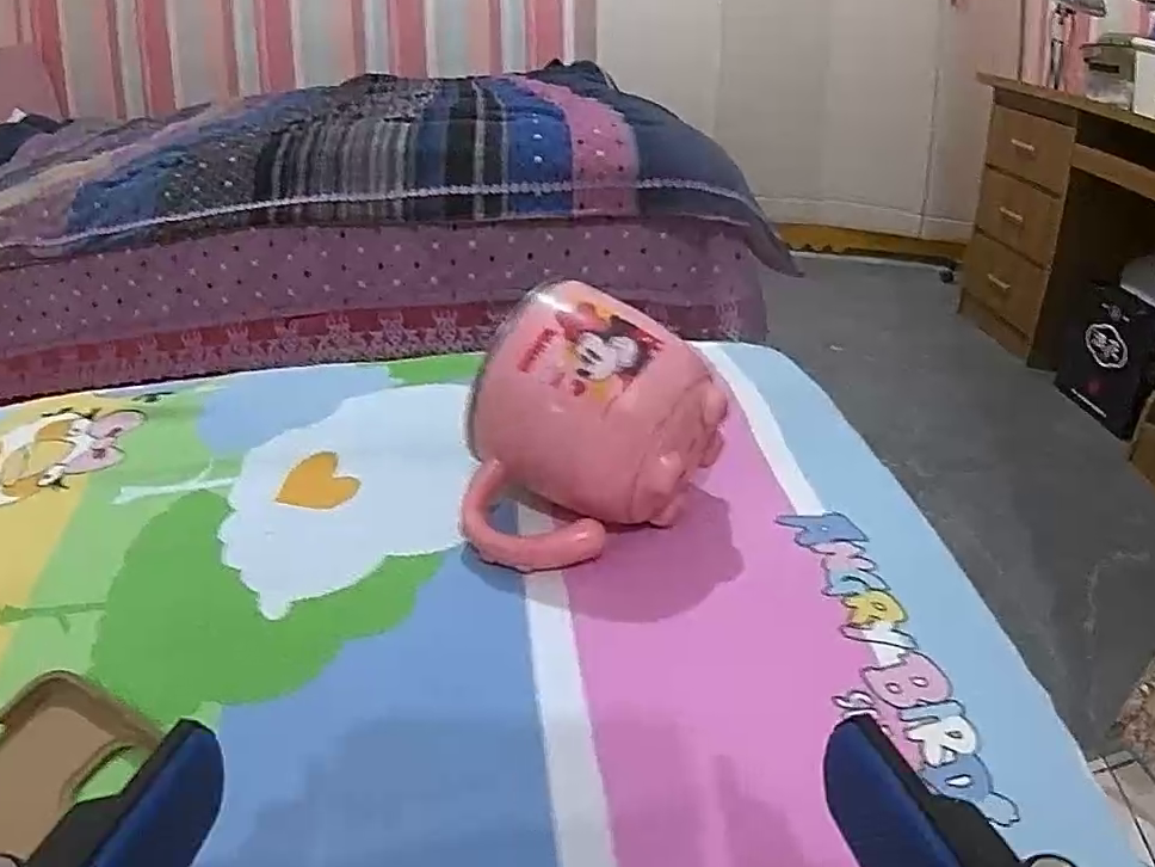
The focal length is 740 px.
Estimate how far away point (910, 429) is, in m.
1.303
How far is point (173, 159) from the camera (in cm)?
96.4
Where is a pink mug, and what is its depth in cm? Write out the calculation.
Pixel: (600, 437)
Opposite edges: (519, 569), (646, 315)
Span in the image = sqrt((646 - 519)**2 + (569 - 315)**2) = 284 px
Physical span ~ 9.7 cm
Distance = focal length * physical span / span in the image = 740 * 9.7 / 284 = 25.3 cm
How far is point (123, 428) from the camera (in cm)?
31.9
